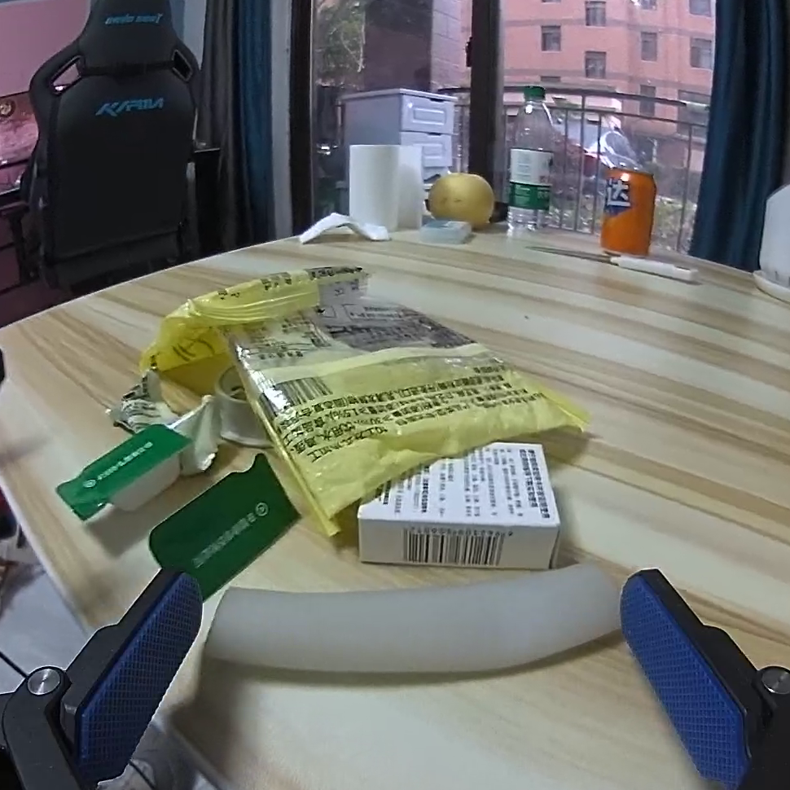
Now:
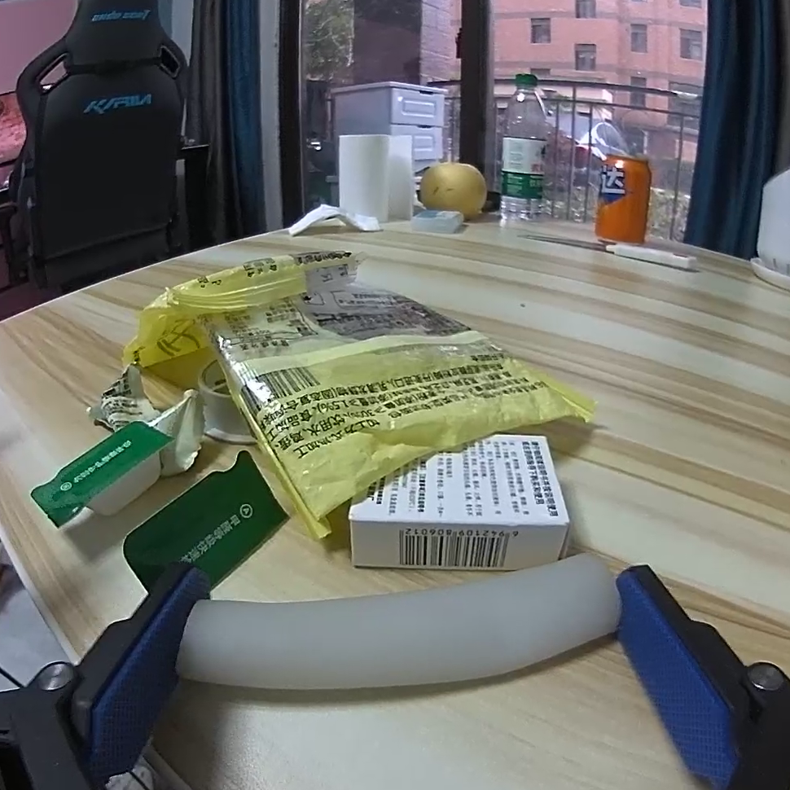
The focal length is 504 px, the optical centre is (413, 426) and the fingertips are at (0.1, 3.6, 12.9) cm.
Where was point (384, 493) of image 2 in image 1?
[390, 494]
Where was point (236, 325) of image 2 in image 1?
[254, 336]
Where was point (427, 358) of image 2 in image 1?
[432, 370]
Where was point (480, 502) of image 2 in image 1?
[478, 504]
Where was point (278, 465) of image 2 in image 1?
[292, 467]
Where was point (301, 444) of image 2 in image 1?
[315, 448]
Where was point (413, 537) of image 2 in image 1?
[416, 535]
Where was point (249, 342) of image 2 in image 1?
[266, 352]
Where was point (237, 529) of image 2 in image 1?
[253, 526]
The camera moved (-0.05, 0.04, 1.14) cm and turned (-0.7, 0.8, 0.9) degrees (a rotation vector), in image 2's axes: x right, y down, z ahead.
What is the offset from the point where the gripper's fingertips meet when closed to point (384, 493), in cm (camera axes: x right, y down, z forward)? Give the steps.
Same point in image 1: (390, 494)
Lens distortion: small
Corrected for the turn = (390, 494) rotated by (0.7, -0.8, -0.9) degrees = (384, 488)
Parallax in y = 488 - 493 = -5 px, too small to triangulate
Depth ≈ 12.5 cm
Right of the camera = (x - centre x) * depth / focal length = (384 - 413) * 12.5 / 504 = -0.7 cm
Down from the camera = (y - centre y) * depth / focal length = (493 - 426) * 12.5 / 504 = 1.7 cm
Offset = (right, down, depth) - fingertips = (-0.7, 1.7, 12.5) - (0.1, 3.6, 12.9) = (-0.8, -1.9, -0.4) cm
Would closing now pinch that exact spot? no
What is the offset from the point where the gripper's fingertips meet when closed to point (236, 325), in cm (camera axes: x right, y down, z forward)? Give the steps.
Same point in image 1: (254, 336)
Lens distortion: small
Corrected for the turn = (254, 336) rotated by (0.7, -0.8, -0.9) degrees = (244, 332)
Parallax in x = 244 - 236 = 8 px, too small to triangulate
Depth ≈ 15.1 cm
Right of the camera ≈ -5.6 cm
Down from the camera ≈ -3.2 cm
Offset = (right, down, depth) - fingertips = (-5.6, -3.2, 15.1) - (0.1, 3.6, 12.9) = (-5.7, -6.8, 2.2) cm
Would closing now pinch that exact spot? no
